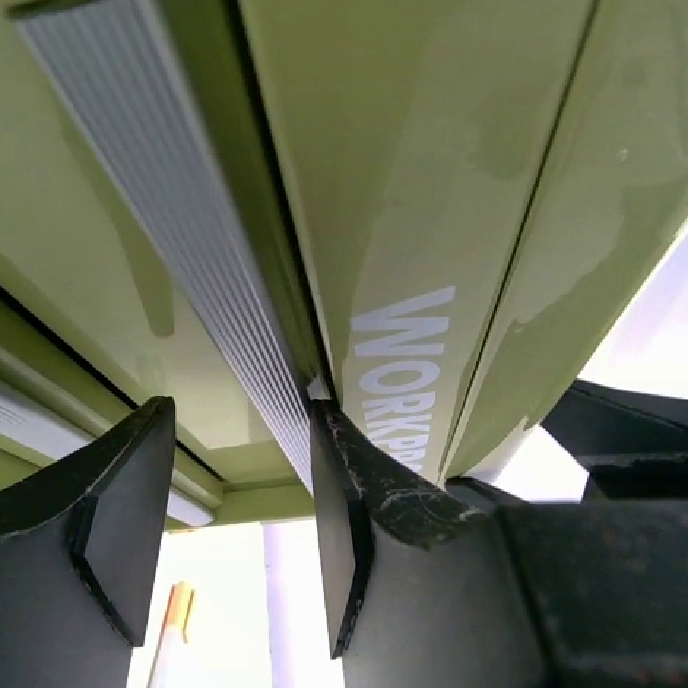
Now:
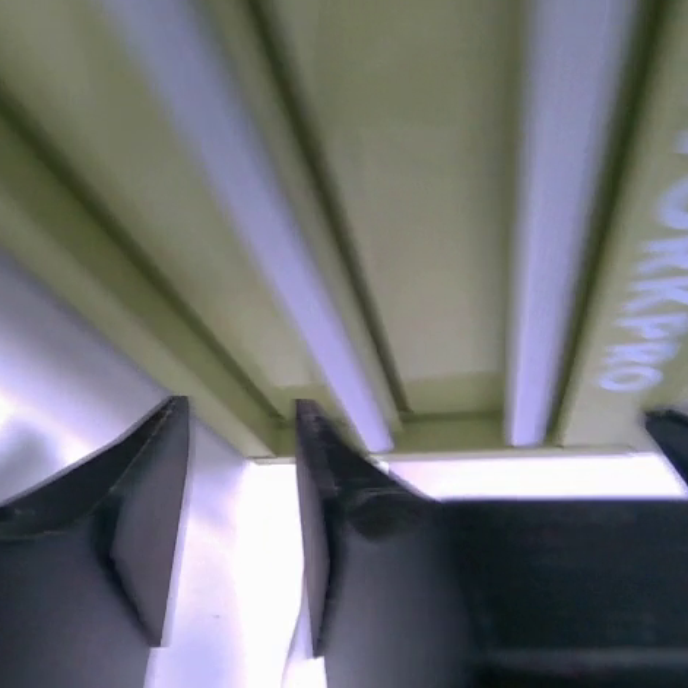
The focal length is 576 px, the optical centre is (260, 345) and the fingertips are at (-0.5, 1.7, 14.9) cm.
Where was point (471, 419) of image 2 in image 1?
[288, 485]
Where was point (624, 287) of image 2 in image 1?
[365, 425]
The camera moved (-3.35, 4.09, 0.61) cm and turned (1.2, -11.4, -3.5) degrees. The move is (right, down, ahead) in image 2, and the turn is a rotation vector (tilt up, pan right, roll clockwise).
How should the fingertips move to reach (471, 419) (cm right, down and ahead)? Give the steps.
Match in image 1: (288, 485)
Lens distortion: small
Without the rotation = (288, 485) rotated by (-1.2, 11.4, 3.5) degrees = (397, 507)
Shift in y = 507 - 419 = 88 px
Pixels from centre = 507 - 345 = 162 px
Depth = (focal length · move down - pixels from centre · move ahead) / shift = (576 · 4.09 - 162 · 0.61) / 88 = (2355.84 - 98.82) / 88 = 2257.02 / 88 = 25.6 cm
Right of the camera = (x - centre x) · depth / focal length = (471 - 260) · 25.6 / 576 = 9.4 cm
Down from the camera = (y - centre y) · depth / focal length = (419 - 345) · 25.6 / 576 = 3.3 cm
Offset = (right, down, depth) - fingertips = (9.4, 3.3, 25.6) - (-0.5, 1.7, 14.9) = (9.9, 1.6, 10.7) cm
Is that point where the fingertips would close? no
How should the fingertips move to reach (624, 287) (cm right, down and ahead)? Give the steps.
Match in image 1: (365, 425)
Lens distortion: small
Without the rotation = (365, 425) rotated by (-1.2, 11.4, 3.5) degrees = (484, 453)
Shift in y = 453 - 287 = 166 px
Pixels from centre = 453 - 345 = 108 px
Depth = (focal length · move down - pixels from centre · move ahead) / shift = (576 · 4.09 - 108 · 0.61) / 166 = (2355.84 - 65.88) / 166 = 2289.96 / 166 = 13.8 cm
Right of the camera = (x - centre x) · depth / focal length = (624 - 260) · 13.8 / 576 = 8.7 cm
Down from the camera = (y - centre y) · depth / focal length = (287 - 345) · 13.8 / 576 = -1.4 cm
Offset = (right, down, depth) - fingertips = (8.7, -1.4, 13.8) - (-0.5, 1.7, 14.9) = (9.2, -3.1, -1.1) cm
Is that point where the fingertips would close? no
